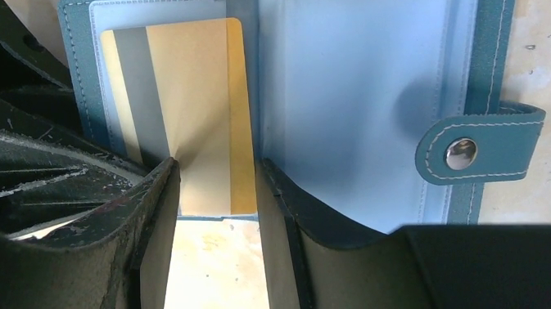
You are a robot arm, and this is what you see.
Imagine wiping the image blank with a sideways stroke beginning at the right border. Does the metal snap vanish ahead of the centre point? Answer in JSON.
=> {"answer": "yes"}
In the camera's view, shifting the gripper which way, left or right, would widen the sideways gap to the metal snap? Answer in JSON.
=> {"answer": "left"}
